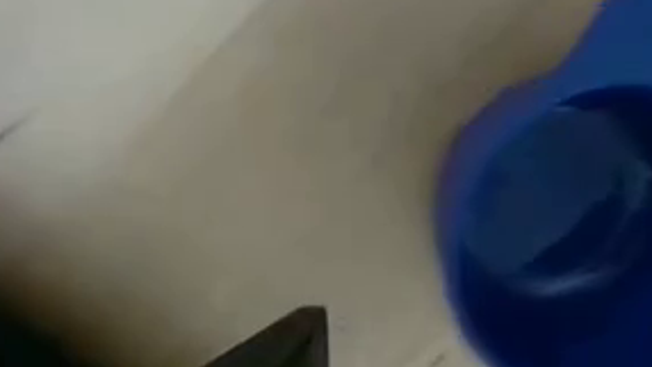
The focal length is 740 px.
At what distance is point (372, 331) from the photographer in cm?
20.4

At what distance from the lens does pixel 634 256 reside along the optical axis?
0.589 feet

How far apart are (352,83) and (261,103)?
0.02 meters

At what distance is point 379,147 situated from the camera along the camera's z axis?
7.43 inches

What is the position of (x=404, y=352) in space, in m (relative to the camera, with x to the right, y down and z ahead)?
(0.023, 0.048, 0.206)

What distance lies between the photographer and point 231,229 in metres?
0.19

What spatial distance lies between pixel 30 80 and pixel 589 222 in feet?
0.46

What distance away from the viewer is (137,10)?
0.580ft

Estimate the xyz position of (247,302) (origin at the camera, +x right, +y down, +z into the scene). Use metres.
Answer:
(-0.020, 0.031, 0.199)

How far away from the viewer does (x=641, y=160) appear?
0.595 feet

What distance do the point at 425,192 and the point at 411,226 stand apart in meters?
0.01

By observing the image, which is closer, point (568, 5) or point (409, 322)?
point (568, 5)

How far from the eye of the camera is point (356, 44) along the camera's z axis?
0.18 meters

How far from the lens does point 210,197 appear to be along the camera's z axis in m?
0.19

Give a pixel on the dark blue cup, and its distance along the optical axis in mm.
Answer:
(609, 254), 186 mm

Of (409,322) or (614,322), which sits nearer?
(614,322)

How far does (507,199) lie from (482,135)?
35 mm
